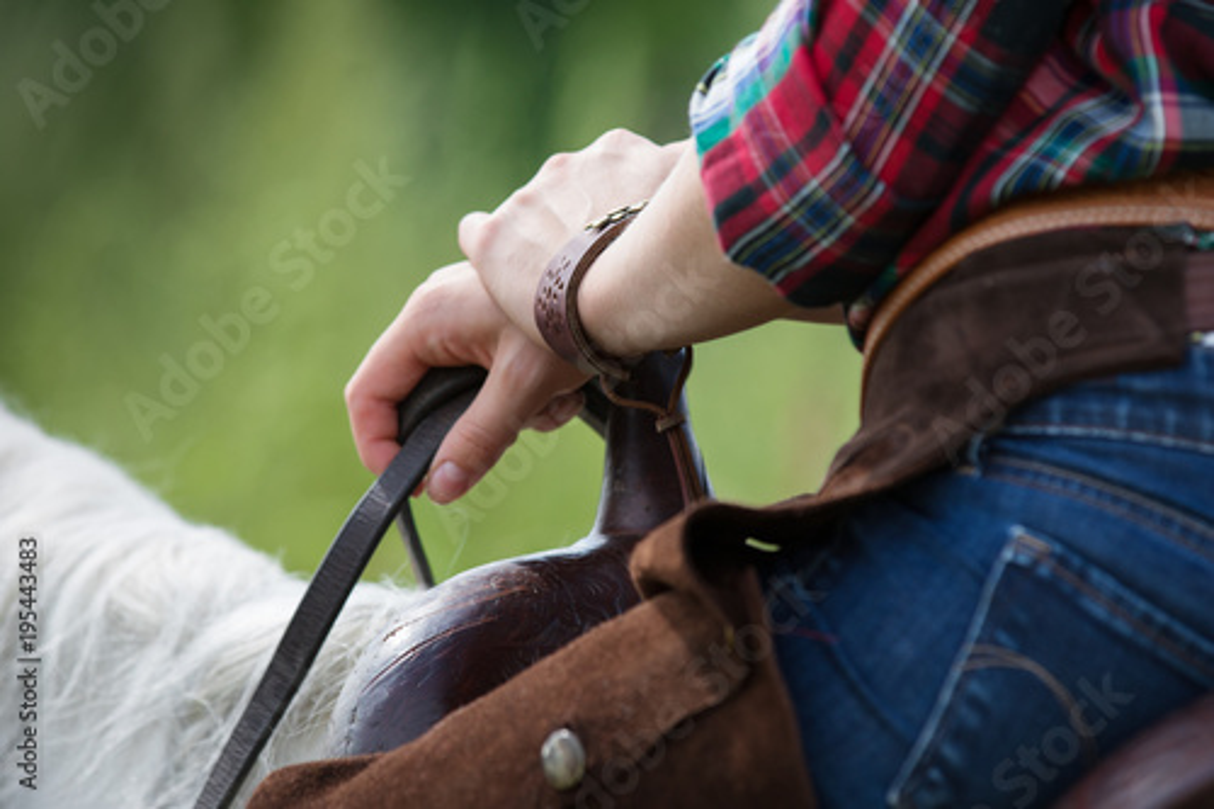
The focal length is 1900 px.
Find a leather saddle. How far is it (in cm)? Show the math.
Location: (530, 586)
Edges: (350, 751), (685, 411)
Size in pixels = sqrt((685 - 350)^2 + (751 - 411)^2) = 477 px
True size: about 20.7 cm
Distance from the camera = focal length * true size / size in pixels = 1900 * 20.7 / 477 = 82.5 cm
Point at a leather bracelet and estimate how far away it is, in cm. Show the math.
Location: (566, 295)
Edges: (569, 360), (596, 219)
Size in pixels = sqrt((596 - 569)^2 + (360 - 219)^2) = 144 px
True size: about 6.3 cm
Distance from the camera = focal length * true size / size in pixels = 1900 * 6.3 / 144 = 83.1 cm
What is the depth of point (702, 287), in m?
0.764
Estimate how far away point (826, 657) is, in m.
0.673
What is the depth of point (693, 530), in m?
0.692
